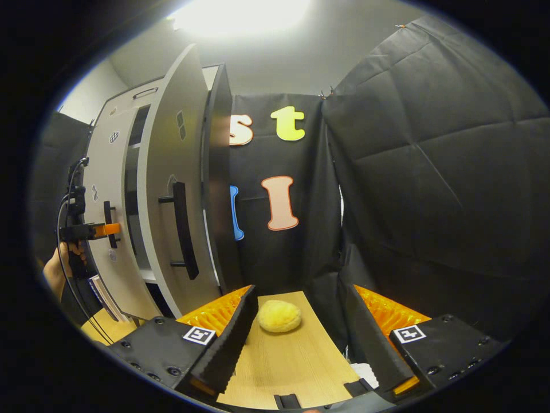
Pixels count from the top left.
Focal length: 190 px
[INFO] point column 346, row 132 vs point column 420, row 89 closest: point column 420, row 89
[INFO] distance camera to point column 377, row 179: 56 cm
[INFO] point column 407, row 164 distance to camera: 41 cm
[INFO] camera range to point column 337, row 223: 87 cm
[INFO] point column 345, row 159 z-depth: 75 cm
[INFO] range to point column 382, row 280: 58 cm
